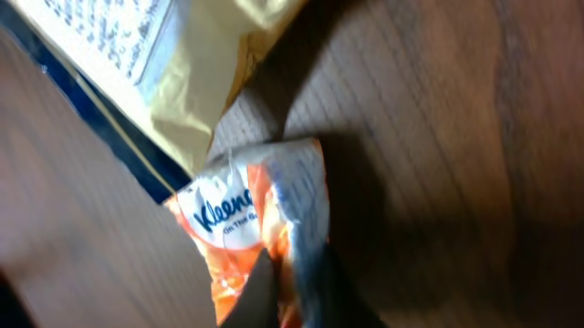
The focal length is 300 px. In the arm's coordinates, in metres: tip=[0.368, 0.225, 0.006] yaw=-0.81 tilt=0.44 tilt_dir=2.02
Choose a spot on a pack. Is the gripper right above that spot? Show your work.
Pack: pixel (239, 223)
Where the gripper would land: (307, 244)
Error right in the picture ≈ -0.015 m
Error up in the picture ≈ 0.017 m
Picture right, in the arm's axes = (cos(yaw), sin(yaw)) = (cos(-0.81), sin(-0.81)) = (0.689, -0.724)
Picture up, in the arm's axes = (-sin(yaw), cos(yaw)) = (0.724, 0.689)
Move = error right × picture right + error up × picture up = -0.015 × (0.689, -0.724) + 0.017 × (0.724, 0.689) = (0.002, 0.023) m
Goal = tip + move = (0.368, 0.225) + (0.002, 0.023) = (0.370, 0.248) m
Length of the move = √(0.002² + 0.023²) = 0.023 m
Lined up (within 0.02 m)? 0.023 ≥ 0.02, so no
